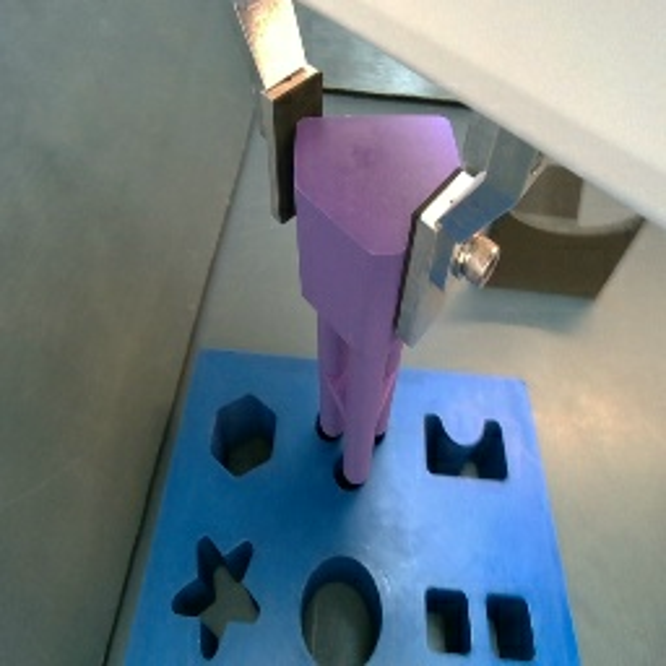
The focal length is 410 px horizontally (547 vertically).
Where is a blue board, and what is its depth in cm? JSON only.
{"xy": [451, 532], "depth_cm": 23.2}
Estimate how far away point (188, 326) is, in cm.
34.6
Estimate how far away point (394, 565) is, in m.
0.223
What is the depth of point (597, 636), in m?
0.254
